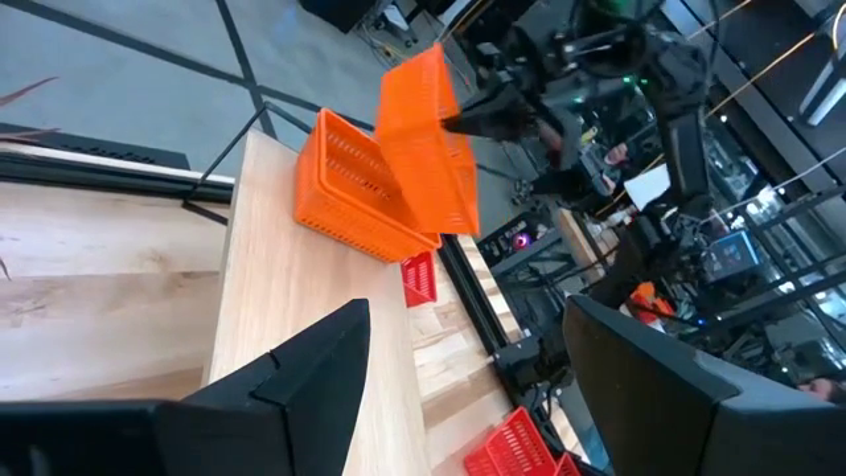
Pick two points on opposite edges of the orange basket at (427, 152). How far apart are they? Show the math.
Actual size ≈ 17.2 cm
Edge pixels: (401, 65), (449, 231)
Apparent size = √((449 - 401)² + (231 - 65)²) = 173 px
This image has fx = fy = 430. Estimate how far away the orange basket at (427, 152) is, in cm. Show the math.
Distance from the camera = focal length · actual size / apparent size = 430 · 17.2 / 173 = 42.8 cm
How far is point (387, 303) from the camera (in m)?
0.440
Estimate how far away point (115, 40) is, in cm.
173.8
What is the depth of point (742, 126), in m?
3.728
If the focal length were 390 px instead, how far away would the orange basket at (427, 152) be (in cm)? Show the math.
Distance from the camera = focal length · actual size / apparent size = 390 · 17.2 / 173 = 38.8 cm
